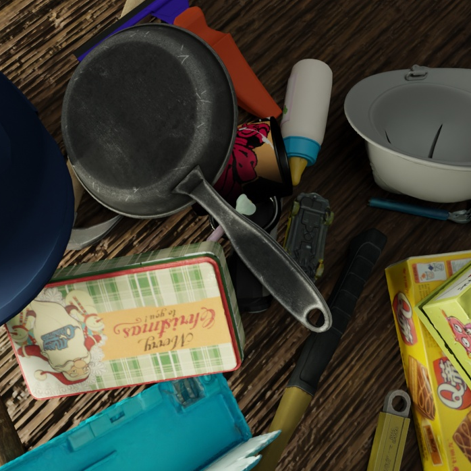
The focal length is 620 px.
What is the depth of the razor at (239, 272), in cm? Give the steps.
Opposite edges: (259, 201), (247, 313)
Actual span across the view ≈ 11.9 cm
Apparent span = √((259 − 247)² + (313 − 201)²) = 113 px
Depth = focal length × actual span / apparent span = 620 × 11.9 / 113 = 65.3 cm
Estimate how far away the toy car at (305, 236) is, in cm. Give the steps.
Opposite edges: (320, 195), (306, 274)
Actual span across the view ≈ 8.8 cm
Apparent span = √((320 − 306)² + (274 − 195)²) = 80 px
Depth = focal length × actual span / apparent span = 620 × 8.8 / 80 = 68.2 cm
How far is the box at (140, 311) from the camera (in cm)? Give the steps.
Opposite edges: (11, 343), (237, 303)
Actual span across the view ≈ 20.6 cm
Apparent span = √((237 − 11)² + (343 − 303)²) = 230 px
Depth = focal length × actual span / apparent span = 620 × 20.6 / 230 = 55.5 cm
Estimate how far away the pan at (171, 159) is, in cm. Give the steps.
Opposite edges: (177, 26), (307, 328)
Actual span across the view ≈ 30.7 cm
Apparent span = √((307 − 177)² + (328 − 26)²) = 329 px
Depth = focal length × actual span / apparent span = 620 × 30.7 / 329 = 57.9 cm
